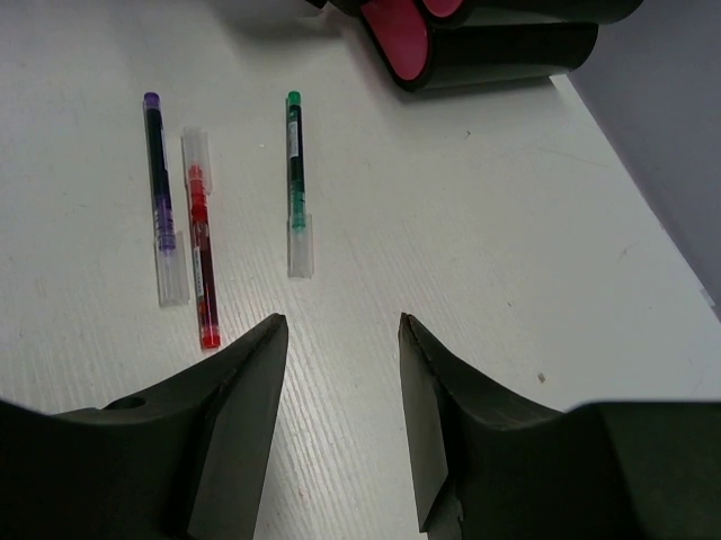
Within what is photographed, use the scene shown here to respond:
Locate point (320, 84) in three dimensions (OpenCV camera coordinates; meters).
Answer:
(-0.031, -0.148, 0.340)

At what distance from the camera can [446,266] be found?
1.036ft

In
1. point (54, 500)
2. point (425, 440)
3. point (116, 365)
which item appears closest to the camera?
point (54, 500)

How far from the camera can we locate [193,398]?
0.259ft

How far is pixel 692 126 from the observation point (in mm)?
402

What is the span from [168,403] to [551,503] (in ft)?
0.204

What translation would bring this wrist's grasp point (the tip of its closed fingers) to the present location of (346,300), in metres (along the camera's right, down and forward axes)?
(-0.003, -0.001, 0.130)

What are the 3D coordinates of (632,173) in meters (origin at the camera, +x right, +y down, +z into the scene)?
(0.279, -0.106, 0.449)

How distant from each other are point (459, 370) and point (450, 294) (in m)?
0.215

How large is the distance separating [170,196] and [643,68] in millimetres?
450

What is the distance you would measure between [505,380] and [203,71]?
299mm

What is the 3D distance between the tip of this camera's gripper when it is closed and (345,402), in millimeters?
120

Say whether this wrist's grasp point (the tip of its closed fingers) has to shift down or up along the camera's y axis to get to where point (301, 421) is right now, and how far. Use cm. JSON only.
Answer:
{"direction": "down", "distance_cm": 6.3}

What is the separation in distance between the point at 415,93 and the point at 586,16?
143 mm

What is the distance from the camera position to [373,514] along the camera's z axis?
0.779ft

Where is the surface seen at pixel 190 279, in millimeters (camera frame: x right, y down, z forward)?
(-97, 2, 251)

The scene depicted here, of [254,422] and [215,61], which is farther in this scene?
[215,61]

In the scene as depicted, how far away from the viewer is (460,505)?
6.8cm

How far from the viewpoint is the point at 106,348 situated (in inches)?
8.81

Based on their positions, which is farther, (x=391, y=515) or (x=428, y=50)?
(x=428, y=50)

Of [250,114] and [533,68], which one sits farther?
[533,68]

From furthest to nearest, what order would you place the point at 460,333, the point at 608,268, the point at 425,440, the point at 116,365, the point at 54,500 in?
the point at 608,268 > the point at 460,333 > the point at 116,365 > the point at 425,440 > the point at 54,500

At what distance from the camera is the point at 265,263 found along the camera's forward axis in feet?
0.885

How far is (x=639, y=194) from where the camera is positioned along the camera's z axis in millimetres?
428

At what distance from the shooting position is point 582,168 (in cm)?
41.2

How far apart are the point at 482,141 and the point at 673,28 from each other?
0.210 meters

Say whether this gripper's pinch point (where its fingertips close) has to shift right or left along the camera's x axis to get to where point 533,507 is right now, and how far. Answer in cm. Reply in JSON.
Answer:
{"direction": "right", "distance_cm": 2.4}
